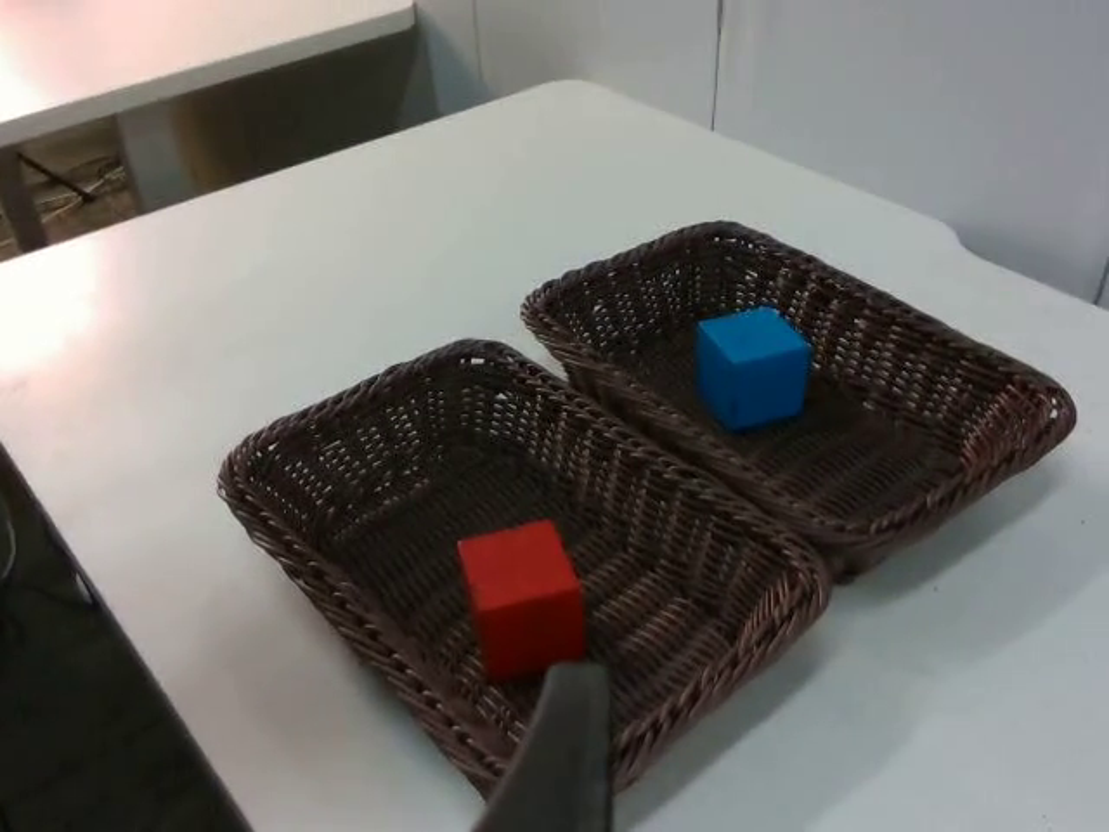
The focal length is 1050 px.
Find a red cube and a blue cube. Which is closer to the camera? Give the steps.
Red cube: at (520, 595), depth ≈ 48.1 cm
Blue cube: at (754, 366), depth ≈ 61.3 cm
Comparison: 48.1 < 61.3
Answer: red cube
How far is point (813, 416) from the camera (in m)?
0.653
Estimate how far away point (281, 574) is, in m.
0.581
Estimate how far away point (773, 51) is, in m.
0.937
